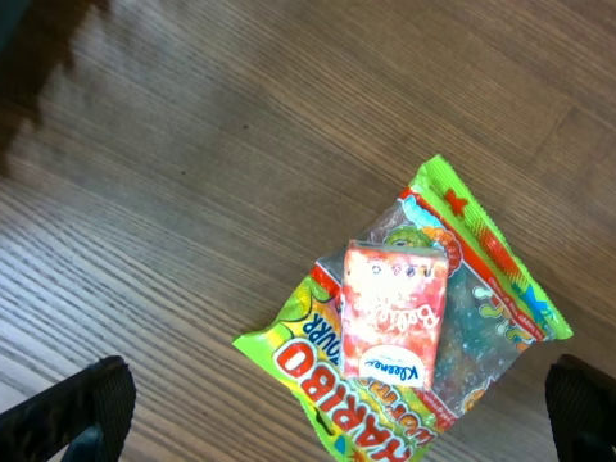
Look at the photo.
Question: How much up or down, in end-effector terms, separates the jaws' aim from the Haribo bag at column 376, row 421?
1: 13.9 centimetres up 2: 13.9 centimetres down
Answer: 2

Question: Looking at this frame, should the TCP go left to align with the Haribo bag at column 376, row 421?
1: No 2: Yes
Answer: 1

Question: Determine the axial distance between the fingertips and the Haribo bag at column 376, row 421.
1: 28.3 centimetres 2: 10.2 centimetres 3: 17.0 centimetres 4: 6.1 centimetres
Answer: 2

